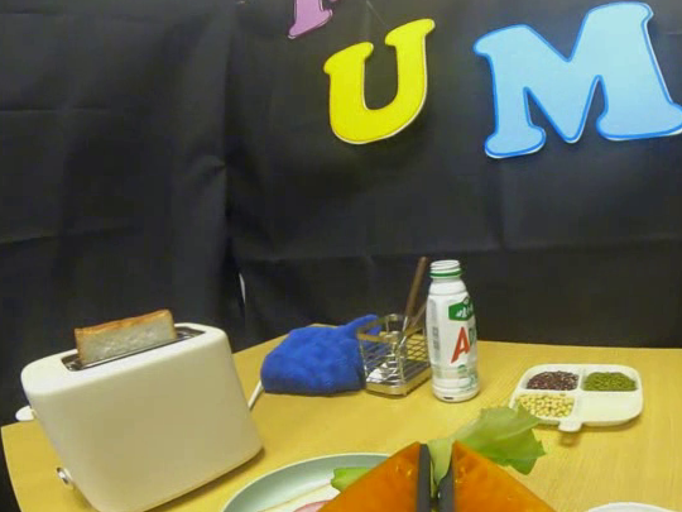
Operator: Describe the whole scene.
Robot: A wooden table holds a white toaster with bread in it, a blue quilted mitt, a metal wire basket, a white bottle and a divided dish of beans or grains. Orange gripper fingers hold a leafy green piece near a pale green plate at the bottom. Behind the table is a black cloth backdrop with colorful letters on it.
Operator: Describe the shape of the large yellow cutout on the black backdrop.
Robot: It is shaped like the letter U.
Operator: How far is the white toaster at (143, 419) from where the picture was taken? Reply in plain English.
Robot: That's 12.5 inches.
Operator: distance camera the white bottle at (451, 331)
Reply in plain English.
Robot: Roughly 19.3 inches from the viewpoint.
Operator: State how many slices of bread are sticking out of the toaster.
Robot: There is one slice of bread sticking out of the toaster.
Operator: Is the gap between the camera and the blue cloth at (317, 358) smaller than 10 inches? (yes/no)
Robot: No
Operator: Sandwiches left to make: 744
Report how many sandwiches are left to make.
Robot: 744 sandwiches
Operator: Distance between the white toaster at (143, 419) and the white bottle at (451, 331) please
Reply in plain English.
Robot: Approximately 14.5 inches.
